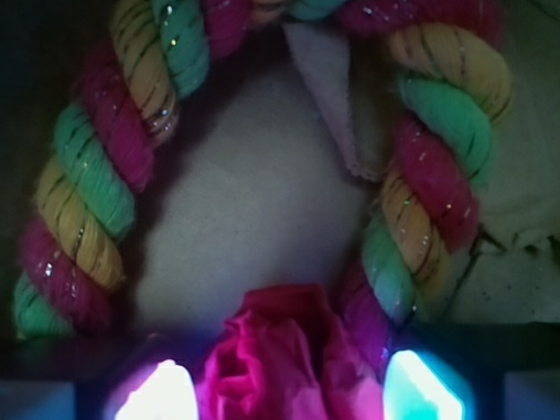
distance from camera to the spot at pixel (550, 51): 8.3 centimeters
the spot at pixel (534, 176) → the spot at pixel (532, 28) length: 3.6 centimeters
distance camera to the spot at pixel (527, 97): 8.2 centimeters
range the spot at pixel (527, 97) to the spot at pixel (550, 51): 1.4 centimeters
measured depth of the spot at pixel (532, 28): 8.3 centimeters
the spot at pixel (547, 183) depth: 8.2 centimeters
